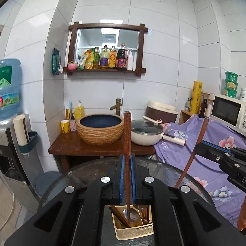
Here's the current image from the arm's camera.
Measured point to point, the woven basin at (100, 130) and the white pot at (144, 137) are 0.300 meters apart.
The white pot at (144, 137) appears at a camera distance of 0.776 meters.
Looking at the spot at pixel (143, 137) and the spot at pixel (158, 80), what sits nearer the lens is the spot at pixel (143, 137).
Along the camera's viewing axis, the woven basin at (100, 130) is 0.734 meters out.
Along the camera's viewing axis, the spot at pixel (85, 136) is 0.771 meters out.
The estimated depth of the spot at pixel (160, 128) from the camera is 0.841 meters.
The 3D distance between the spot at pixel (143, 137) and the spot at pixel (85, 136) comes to 0.399 meters.
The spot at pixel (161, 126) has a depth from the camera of 0.894 meters.
